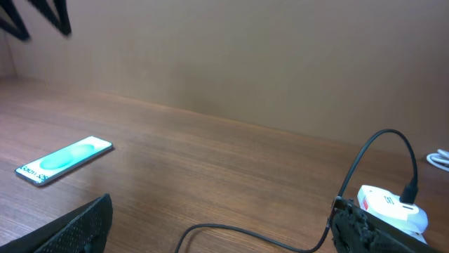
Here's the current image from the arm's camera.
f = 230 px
1. In this picture, how far from the camera is the phone at (44, 169)? [cm] Format: JSON
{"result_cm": 37.3}
2. Relative to the gripper, how far over to the left or right is the phone at (44, 169)? [cm] Format: JSON Use signs: + is left.
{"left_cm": 29.6}
